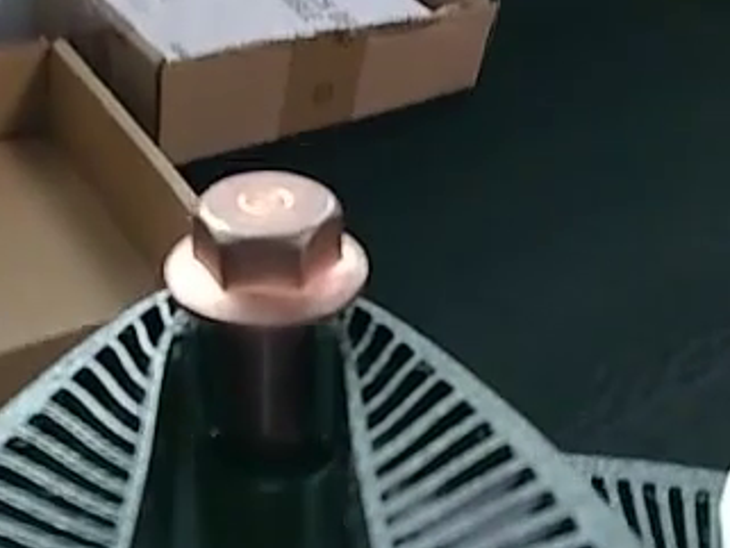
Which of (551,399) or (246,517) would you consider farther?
(551,399)

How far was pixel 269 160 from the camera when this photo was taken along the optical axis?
474 mm

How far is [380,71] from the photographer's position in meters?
0.520

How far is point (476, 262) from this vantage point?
0.449 metres

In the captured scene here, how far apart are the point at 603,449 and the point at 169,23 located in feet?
0.858

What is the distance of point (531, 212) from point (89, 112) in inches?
8.19

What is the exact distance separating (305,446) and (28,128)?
0.365 meters

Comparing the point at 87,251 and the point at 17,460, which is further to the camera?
the point at 87,251

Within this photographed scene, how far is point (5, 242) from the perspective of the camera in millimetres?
395

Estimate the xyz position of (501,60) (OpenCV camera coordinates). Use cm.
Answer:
(8.4, -13.1, 62.9)

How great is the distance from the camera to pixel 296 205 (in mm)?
120

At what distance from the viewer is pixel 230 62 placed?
445 millimetres

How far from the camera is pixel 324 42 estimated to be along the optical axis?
486mm

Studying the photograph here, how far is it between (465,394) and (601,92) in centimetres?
55.1

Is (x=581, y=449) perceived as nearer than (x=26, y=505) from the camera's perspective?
No

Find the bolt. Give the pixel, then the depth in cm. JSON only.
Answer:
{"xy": [264, 244], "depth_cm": 11.4}

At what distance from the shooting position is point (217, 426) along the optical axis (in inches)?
4.93

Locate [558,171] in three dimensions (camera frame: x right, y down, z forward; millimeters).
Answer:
(100, -53, 532)
